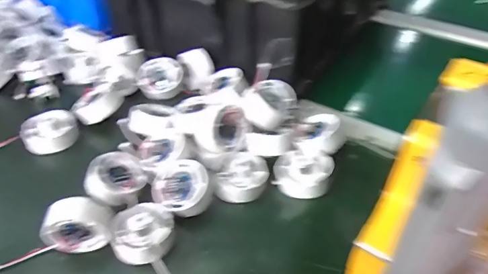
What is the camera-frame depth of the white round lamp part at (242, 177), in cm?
42.6
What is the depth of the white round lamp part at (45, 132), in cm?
50.3
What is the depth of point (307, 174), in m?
0.410
